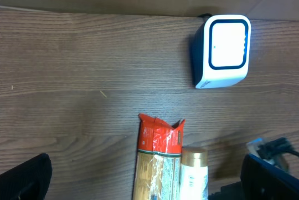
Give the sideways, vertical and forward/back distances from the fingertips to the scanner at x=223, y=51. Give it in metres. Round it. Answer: 0.14 meters to the right, 0.01 meters up, 0.26 meters forward
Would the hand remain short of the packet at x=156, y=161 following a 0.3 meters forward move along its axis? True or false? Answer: False
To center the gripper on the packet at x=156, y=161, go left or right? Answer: Right
